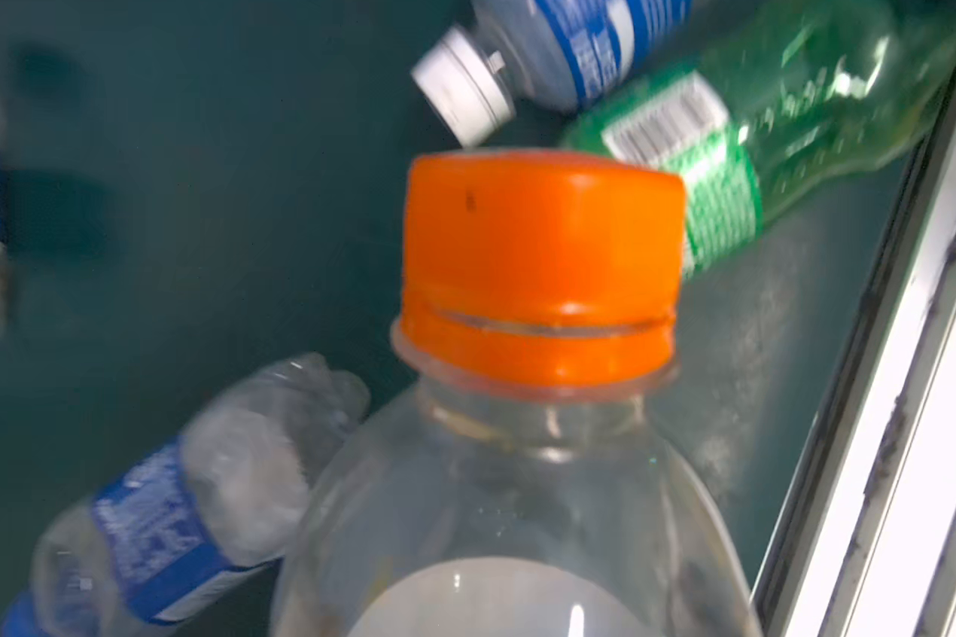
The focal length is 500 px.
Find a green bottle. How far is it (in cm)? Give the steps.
Location: (807, 99)
Edge pixels: (733, 35), (822, 182)
Size in pixels = √((822 - 733)² + (182 - 35)²) = 172 px
Real size ≈ 5.2 cm
Depth = focal length · real size / size in pixels = 500 · 5.2 / 172 = 15.1 cm
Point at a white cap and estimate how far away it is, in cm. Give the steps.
Location: (455, 80)
Edge pixels: (434, 108), (489, 68)
Size in pixels = √((489 - 434)² + (108 - 68)²) = 68 px
Real size ≈ 2.1 cm
Depth = focal length · real size / size in pixels = 500 · 2.1 / 68 = 15.4 cm
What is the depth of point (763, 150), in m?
0.15
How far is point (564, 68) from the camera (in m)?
0.16
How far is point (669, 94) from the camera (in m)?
0.15
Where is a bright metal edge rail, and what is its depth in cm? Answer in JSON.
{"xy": [867, 416], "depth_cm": 17.3}
